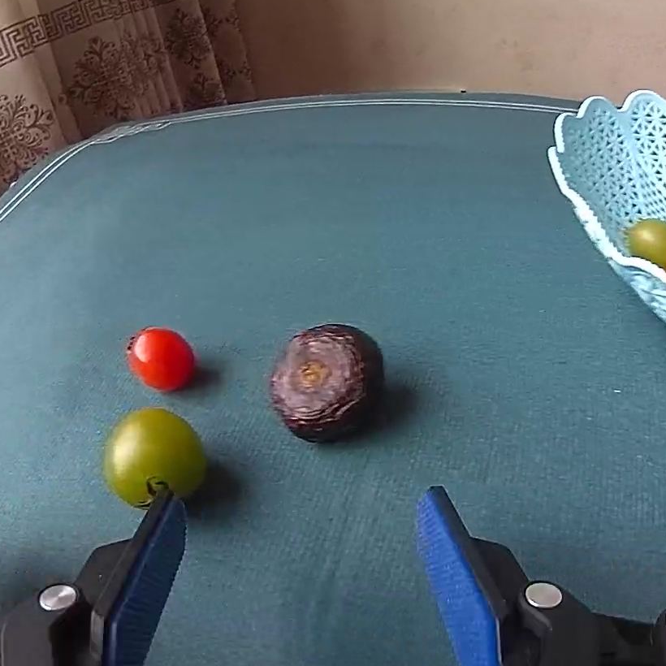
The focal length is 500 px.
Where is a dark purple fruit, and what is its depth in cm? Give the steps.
Pixel: (326, 382)
Edges: (299, 438), (351, 326)
Apparent size = sqrt((351 - 299)^2 + (438 - 326)^2) = 123 px
Physical size ≈ 4.2 cm
Depth = focal length * physical size / apparent size = 500 * 4.2 / 123 = 17.1 cm
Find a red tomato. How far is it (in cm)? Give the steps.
Pixel: (161, 359)
Edges: (136, 333), (188, 385)
Apparent size = sqrt((188 - 136)^2 + (385 - 333)^2) = 74 px
Physical size ≈ 3.0 cm
Depth = focal length * physical size / apparent size = 500 * 3.0 / 74 = 20.3 cm
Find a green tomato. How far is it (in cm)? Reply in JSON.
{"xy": [153, 457], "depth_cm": 15.2}
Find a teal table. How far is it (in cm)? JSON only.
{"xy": [333, 593], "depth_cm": 14.1}
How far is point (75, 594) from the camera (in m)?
0.07
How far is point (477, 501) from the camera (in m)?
0.15
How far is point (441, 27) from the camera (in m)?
1.06
